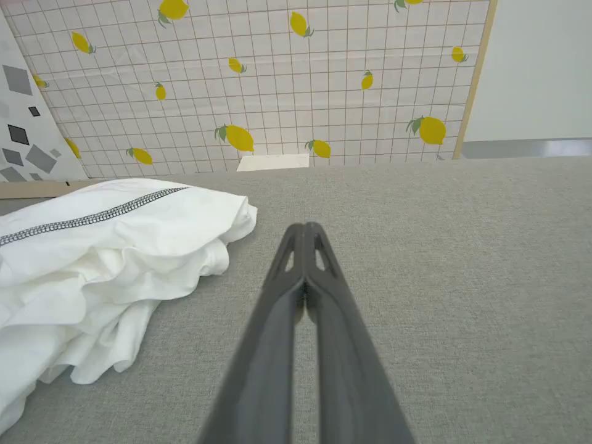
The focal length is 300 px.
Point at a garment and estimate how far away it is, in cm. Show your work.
Position in the image: (71, 264)
Edge pixels: (16, 212), (103, 371)
Apparent span = √((103 − 16)² + (371 − 212)²) = 181 px
Actual span ≈ 13.4 cm
Distance = focal length × actual span / apparent span = 300 × 13.4 / 181 = 22.2 cm
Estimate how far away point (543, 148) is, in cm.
108.6
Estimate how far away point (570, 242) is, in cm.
27.7
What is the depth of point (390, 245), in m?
0.29
